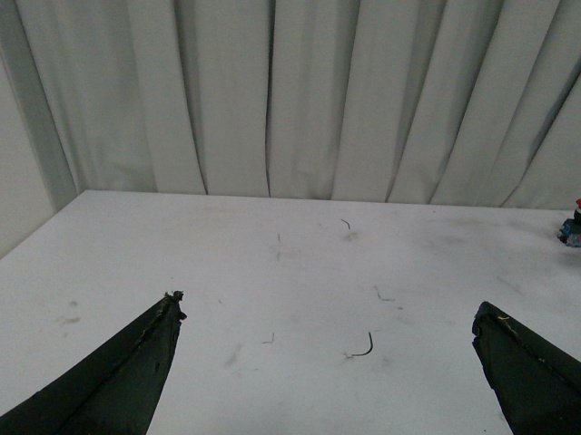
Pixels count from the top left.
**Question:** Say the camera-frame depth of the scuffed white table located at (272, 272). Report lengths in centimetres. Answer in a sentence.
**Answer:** Seen from the camera, the scuffed white table located at (272, 272) lies at a depth of 52.5 centimetres.

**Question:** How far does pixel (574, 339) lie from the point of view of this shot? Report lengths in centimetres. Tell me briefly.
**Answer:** Pixel (574, 339) lies at roughly 43.8 centimetres from the camera.

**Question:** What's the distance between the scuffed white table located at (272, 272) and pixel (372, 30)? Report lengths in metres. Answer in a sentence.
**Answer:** The scuffed white table located at (272, 272) and pixel (372, 30) sit about 0.381 metres from each other.

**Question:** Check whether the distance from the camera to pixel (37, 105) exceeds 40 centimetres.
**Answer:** yes

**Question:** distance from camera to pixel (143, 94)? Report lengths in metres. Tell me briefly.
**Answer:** The distance between the lens and pixel (143, 94) is 0.582 metres.

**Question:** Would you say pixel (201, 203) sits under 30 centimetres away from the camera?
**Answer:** no

